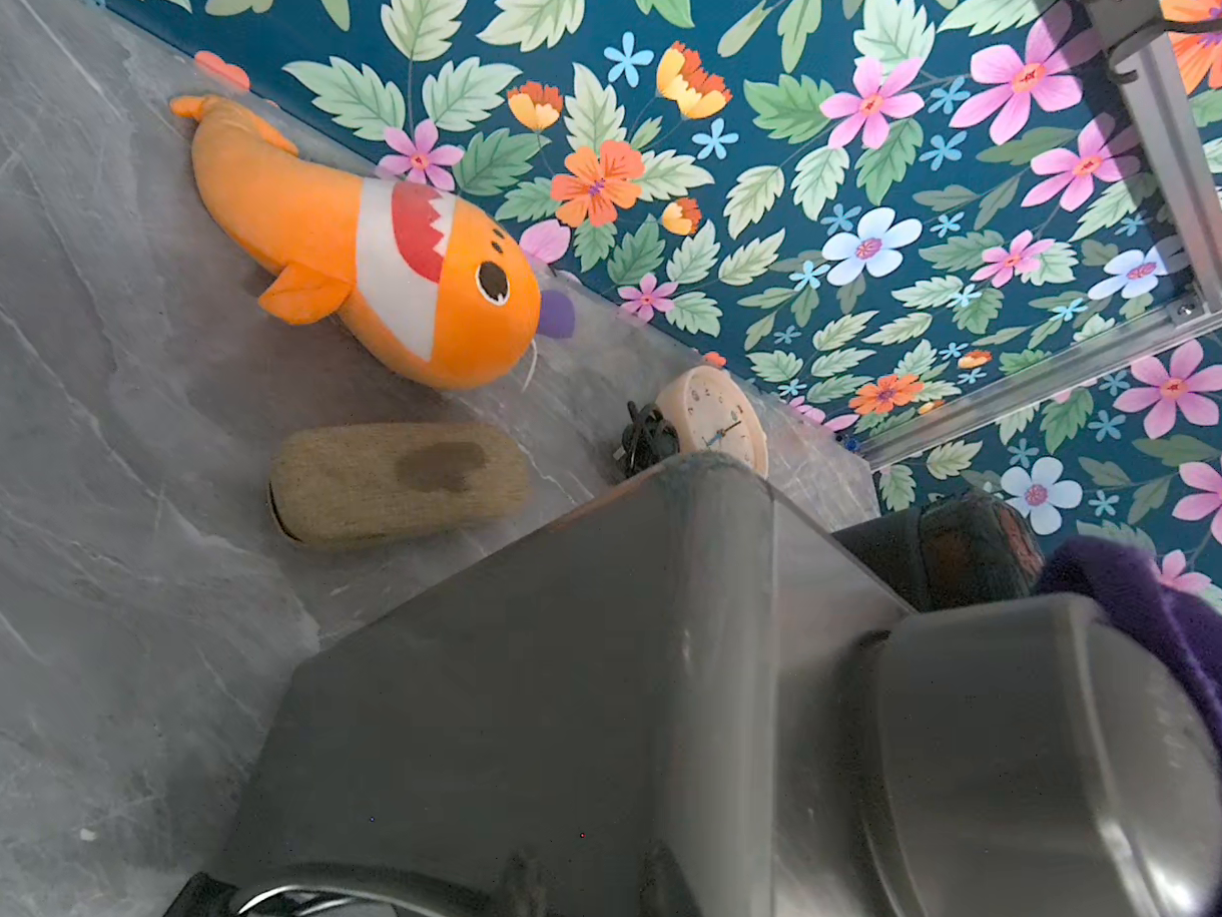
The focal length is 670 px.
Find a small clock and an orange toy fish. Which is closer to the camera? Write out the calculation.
Small clock: pixel (706, 408), depth: about 62.3 cm
Orange toy fish: pixel (386, 254), depth: about 35.8 cm
Comparison: 35.8 < 62.3
Answer: orange toy fish
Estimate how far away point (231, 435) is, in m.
0.352
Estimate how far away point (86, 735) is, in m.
0.273
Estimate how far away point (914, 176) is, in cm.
56.5
